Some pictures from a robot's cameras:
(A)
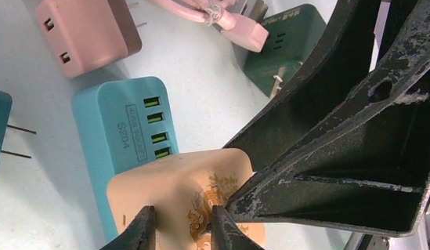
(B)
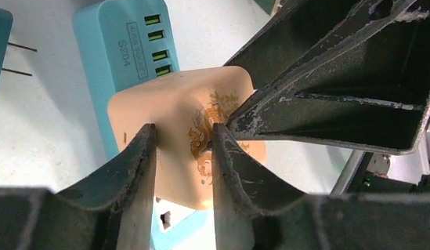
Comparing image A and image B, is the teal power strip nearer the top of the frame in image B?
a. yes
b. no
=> a. yes
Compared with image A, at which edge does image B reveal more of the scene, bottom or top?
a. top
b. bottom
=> b. bottom
